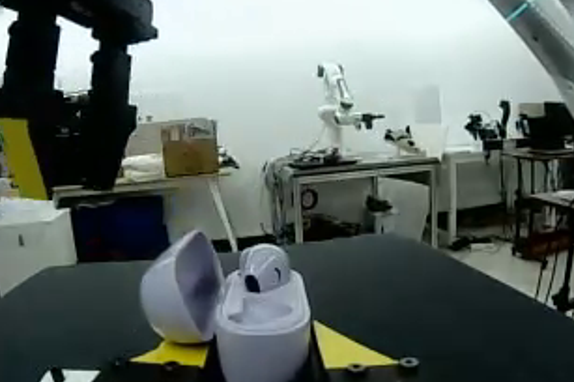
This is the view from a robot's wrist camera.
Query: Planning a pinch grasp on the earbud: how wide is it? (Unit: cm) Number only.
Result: 1.4
